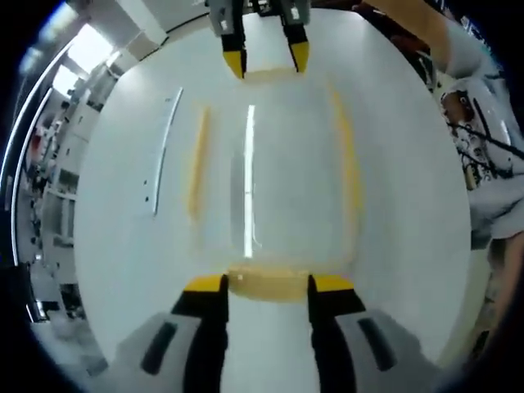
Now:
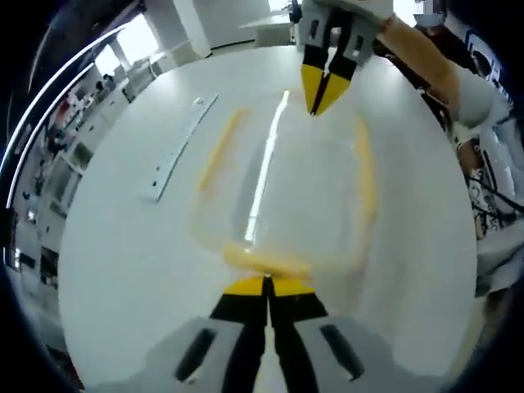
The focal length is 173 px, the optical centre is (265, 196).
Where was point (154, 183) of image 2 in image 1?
[146, 198]
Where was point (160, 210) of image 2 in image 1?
[161, 223]
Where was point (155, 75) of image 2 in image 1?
[117, 76]
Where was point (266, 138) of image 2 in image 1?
[243, 127]
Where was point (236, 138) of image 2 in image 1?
[212, 133]
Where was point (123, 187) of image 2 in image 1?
[118, 208]
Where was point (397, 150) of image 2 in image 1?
[379, 116]
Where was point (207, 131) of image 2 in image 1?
[182, 130]
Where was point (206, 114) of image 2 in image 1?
[177, 111]
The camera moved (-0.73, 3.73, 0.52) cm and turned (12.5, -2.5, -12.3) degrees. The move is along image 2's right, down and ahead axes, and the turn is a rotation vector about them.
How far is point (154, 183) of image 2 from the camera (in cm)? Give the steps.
Match in image 1: (146, 198)
Lens distortion: too large to triangulate
Depth ~ 26.6 cm
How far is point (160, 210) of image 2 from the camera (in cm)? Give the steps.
Match in image 1: (161, 223)
Lens distortion: too large to triangulate
Depth ~ 23.6 cm
